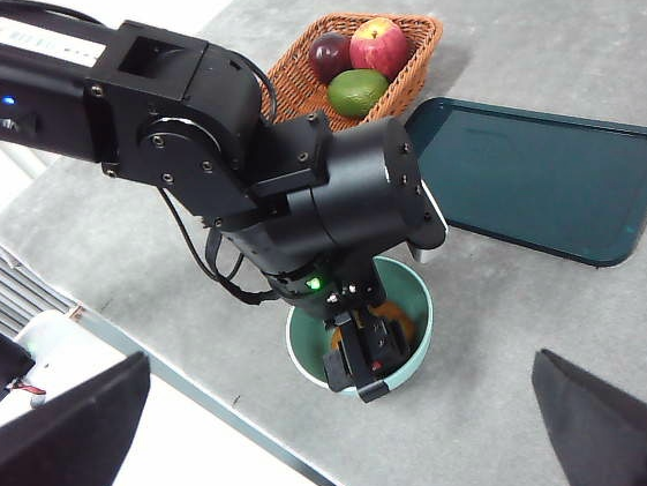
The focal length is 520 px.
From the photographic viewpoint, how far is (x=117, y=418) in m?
0.109

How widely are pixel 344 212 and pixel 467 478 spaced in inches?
9.04

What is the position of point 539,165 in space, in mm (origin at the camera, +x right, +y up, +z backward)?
(211, 76, -504)

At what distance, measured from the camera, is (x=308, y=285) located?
318 mm

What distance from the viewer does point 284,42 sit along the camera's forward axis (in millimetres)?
818

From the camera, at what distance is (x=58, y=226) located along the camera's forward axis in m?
0.715

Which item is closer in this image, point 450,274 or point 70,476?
point 70,476

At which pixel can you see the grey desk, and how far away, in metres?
(563, 36), 0.611 metres

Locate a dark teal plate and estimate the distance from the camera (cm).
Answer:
(539, 179), 49.4 cm

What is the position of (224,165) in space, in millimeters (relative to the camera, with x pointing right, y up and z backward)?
(-46, 36, -241)

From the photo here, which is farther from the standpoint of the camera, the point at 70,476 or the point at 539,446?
the point at 539,446

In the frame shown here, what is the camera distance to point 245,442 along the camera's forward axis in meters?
0.442

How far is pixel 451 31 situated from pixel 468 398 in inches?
19.66

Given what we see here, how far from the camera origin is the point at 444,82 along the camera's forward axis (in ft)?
2.074

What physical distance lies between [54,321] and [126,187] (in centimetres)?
20.2

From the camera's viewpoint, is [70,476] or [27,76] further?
[27,76]

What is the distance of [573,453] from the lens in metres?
0.103

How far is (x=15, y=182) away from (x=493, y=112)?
131.9cm

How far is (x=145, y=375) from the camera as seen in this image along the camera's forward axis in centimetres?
12.4

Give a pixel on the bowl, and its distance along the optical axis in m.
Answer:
(415,300), 0.421 m
